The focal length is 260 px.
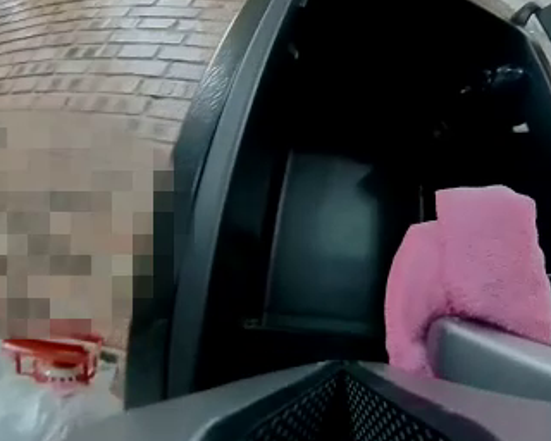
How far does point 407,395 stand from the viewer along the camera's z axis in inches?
2.60

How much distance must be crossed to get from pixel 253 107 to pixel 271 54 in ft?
0.16

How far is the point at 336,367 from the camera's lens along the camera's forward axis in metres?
0.10

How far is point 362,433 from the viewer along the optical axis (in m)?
0.08

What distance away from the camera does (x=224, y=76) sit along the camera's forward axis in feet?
0.49

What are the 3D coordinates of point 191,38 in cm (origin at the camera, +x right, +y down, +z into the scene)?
(-24.5, -48.5, 64.3)

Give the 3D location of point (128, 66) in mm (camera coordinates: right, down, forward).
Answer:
(-395, -392, 613)

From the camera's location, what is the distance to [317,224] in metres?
0.45

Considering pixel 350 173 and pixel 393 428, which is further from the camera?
pixel 350 173

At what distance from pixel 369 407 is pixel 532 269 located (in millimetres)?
83

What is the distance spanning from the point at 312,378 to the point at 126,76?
2.532 feet

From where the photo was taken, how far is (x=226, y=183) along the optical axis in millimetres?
131

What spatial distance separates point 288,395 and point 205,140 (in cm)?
12.3

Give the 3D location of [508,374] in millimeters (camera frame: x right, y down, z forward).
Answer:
(70, 49, 51)

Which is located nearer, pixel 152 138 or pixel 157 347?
pixel 157 347

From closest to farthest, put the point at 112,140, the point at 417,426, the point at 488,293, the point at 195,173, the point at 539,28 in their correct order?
the point at 417,426 → the point at 488,293 → the point at 195,173 → the point at 539,28 → the point at 112,140

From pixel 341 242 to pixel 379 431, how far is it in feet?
1.25

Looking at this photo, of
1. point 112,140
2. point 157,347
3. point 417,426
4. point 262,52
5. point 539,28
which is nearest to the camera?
point 417,426

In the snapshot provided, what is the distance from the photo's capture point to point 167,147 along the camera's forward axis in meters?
0.55

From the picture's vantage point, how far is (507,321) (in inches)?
2.66

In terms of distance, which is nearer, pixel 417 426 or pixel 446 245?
pixel 417 426

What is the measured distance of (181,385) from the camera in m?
0.11

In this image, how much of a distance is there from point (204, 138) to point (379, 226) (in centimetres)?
39.0
